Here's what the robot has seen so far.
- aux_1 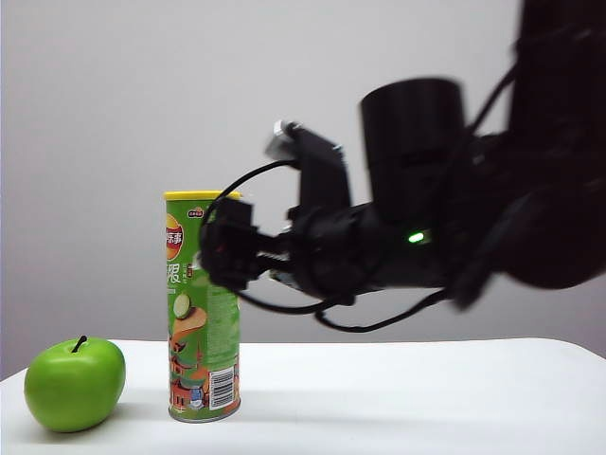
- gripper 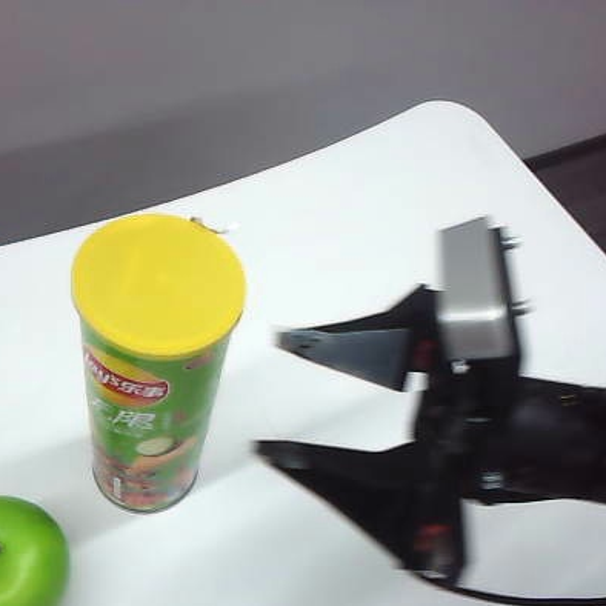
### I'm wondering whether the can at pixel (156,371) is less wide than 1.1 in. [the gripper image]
no

